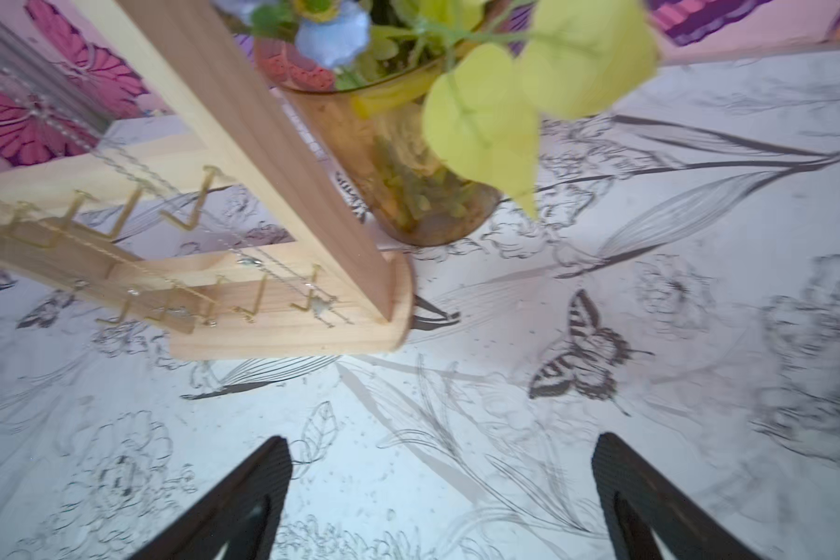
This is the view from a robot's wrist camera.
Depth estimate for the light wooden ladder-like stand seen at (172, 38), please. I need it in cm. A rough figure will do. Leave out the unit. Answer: 10
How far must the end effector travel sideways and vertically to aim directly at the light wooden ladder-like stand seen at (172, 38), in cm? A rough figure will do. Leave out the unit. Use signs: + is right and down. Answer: (-8, -11)
